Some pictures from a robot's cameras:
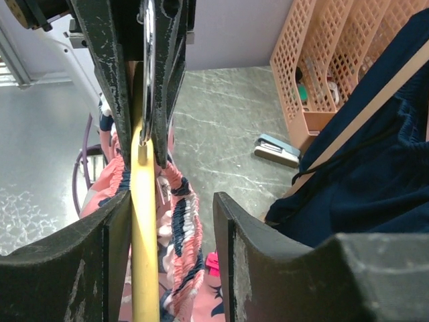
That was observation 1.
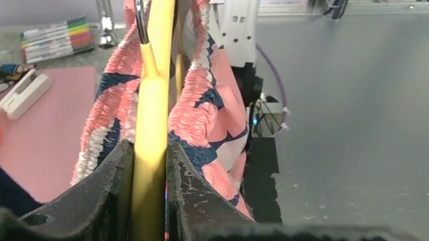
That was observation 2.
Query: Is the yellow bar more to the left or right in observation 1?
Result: left
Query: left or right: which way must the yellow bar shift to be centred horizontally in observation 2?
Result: right
